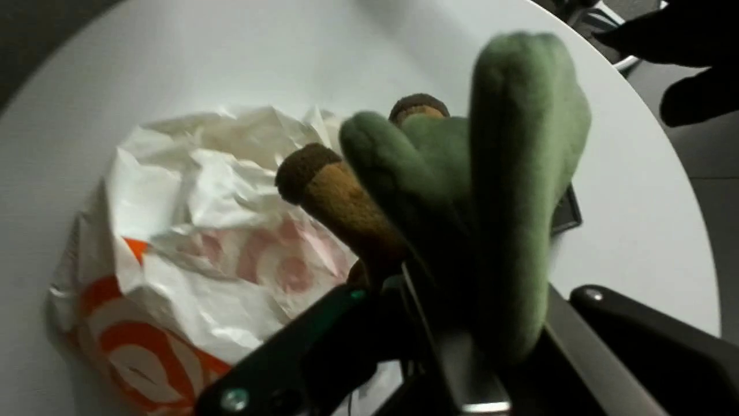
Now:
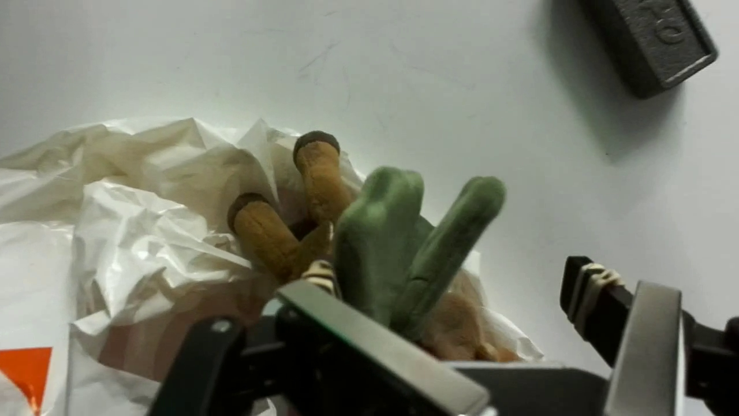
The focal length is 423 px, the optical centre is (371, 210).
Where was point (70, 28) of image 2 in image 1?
[179, 96]
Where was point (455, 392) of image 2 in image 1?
on the gripper
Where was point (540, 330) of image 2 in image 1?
hidden
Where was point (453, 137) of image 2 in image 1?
hidden
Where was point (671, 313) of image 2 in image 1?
on the gripper
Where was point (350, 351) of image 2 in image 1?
on the gripper
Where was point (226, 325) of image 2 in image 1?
on the gripper
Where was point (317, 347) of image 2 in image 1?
on the gripper
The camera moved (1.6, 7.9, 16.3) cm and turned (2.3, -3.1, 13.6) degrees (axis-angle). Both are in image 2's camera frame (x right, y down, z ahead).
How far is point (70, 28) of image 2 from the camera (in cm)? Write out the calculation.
Same point in image 1: (179, 96)
Lens distortion: small
Without the rotation = (179, 96) rotated by (-2.3, 3.1, -13.6) degrees = (189, 160)
Shift in y = 160 − 28 = 132 px
Pixels from centre = 160 − 210 = -50 px
Depth = (focal length × move down − pixels from centre × move ahead) ÷ shift = (423 × 7.9 − (-50) × 16.3) ÷ 132 = (3341.7 − (-815)) ÷ 132 = 4156.7 ÷ 132 = 31.5 cm
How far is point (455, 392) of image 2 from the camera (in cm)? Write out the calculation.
Same point in image 1: it moves with the camera, so can't triangulate
Depth by eye ≈ 7.2 cm
